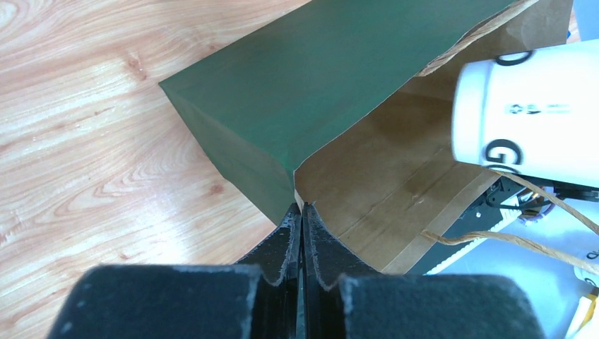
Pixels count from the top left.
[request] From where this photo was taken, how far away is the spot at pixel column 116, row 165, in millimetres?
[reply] Looks like 351 mm.
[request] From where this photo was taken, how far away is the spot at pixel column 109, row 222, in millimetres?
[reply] Looks like 351 mm.
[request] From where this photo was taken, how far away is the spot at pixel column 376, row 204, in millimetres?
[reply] Looks like 259 mm.
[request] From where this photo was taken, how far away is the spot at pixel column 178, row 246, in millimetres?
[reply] Looks like 376 mm.
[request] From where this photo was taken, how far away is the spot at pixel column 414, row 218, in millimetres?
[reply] Looks like 243 mm.
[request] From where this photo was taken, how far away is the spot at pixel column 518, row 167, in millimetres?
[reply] Looks like 165 mm.
